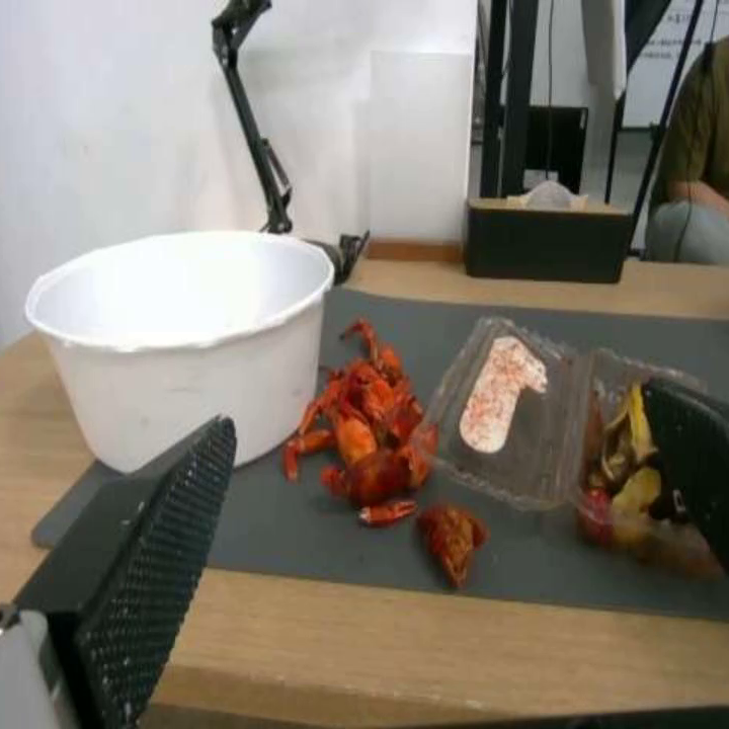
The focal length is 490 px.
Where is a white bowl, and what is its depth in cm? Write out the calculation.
Location: (223, 340)
Edges: (54, 358), (319, 341)
Size in pixels = √((319 − 54)² + (358 − 341)²) = 266 px
Actual size ≈ 17.7 cm
Distance = focal length × actual size ÷ size in pixels = 490 × 17.7 ÷ 266 = 32.6 cm
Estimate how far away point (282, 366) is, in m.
0.352
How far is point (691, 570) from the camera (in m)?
0.296
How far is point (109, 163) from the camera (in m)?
0.861
